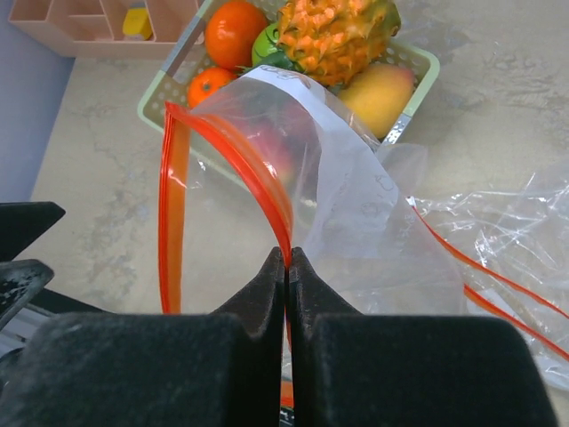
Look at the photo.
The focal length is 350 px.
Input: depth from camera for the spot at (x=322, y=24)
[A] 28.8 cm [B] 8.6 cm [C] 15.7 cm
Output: [A] 28.8 cm
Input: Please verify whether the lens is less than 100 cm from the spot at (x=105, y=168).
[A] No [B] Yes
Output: [B] Yes
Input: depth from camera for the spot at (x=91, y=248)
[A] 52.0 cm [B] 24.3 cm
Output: [A] 52.0 cm
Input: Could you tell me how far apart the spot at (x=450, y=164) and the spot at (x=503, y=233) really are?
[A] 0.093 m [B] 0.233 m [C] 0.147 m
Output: [A] 0.093 m
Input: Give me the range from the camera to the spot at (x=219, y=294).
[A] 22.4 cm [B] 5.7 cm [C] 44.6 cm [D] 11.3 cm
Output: [C] 44.6 cm
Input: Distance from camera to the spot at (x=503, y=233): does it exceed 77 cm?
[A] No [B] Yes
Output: [A] No
